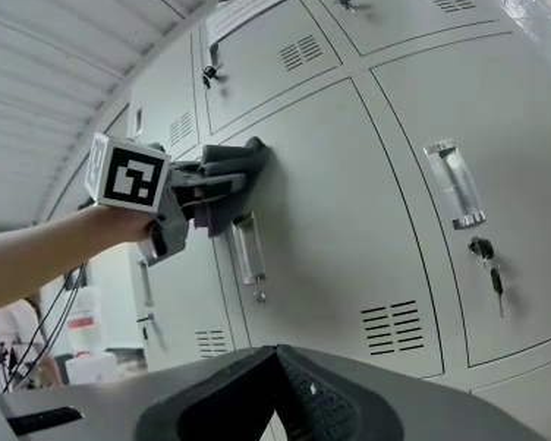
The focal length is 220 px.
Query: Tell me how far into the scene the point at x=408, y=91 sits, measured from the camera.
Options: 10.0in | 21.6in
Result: 10.0in
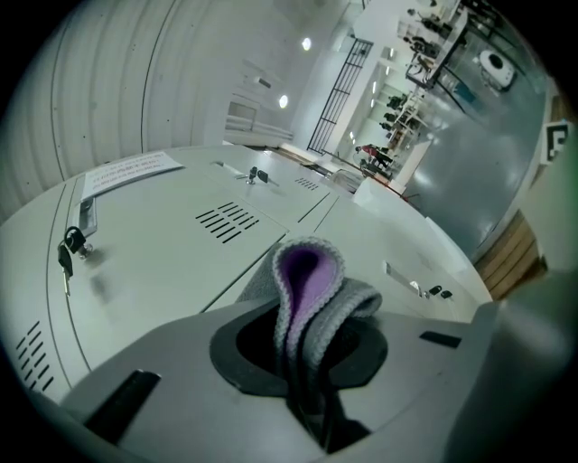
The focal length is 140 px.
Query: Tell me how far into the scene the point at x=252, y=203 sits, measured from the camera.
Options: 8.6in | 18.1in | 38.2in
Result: 8.6in
